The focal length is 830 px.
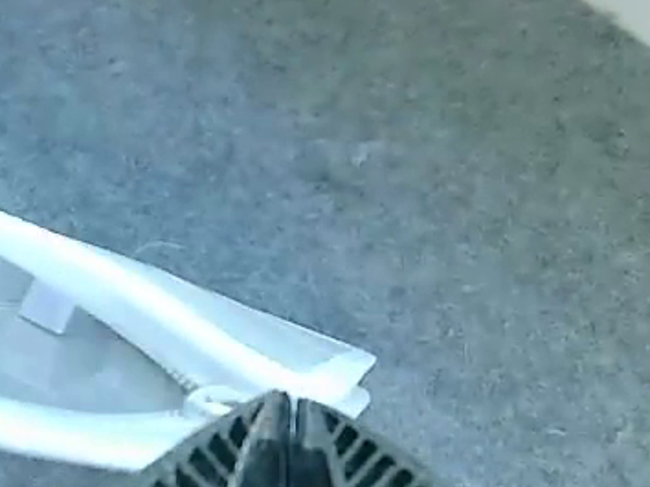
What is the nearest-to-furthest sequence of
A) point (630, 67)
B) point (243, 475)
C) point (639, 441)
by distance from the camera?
point (243, 475)
point (639, 441)
point (630, 67)

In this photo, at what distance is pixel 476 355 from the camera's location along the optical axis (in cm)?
36.0

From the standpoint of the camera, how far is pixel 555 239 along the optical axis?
1.270ft

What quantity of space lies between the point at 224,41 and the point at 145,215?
0.109 metres

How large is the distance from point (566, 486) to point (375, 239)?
0.443 feet

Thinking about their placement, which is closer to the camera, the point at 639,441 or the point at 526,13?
the point at 639,441

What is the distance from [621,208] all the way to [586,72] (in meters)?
0.083

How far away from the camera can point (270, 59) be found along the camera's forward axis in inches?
16.89

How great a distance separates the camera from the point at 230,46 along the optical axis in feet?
1.417

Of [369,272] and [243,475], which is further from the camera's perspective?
[369,272]

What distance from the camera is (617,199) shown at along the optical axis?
0.399m

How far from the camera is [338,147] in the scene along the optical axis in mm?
406

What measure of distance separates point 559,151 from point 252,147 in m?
0.152

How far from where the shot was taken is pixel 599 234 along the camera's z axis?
15.34 inches

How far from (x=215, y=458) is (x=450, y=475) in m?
0.242

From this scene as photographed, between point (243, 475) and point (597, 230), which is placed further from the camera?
point (597, 230)

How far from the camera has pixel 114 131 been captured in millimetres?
405

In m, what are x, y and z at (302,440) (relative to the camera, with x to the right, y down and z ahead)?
(-0.003, 0.029, 0.121)

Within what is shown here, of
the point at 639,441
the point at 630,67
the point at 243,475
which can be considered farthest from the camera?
the point at 630,67

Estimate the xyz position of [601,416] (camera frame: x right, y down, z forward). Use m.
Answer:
(0.118, 0.074, 0.349)

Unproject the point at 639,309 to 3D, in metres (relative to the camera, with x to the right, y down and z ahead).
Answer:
(0.143, 0.030, 0.372)

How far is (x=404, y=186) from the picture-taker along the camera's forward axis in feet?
1.303

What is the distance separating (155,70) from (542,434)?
0.840 feet
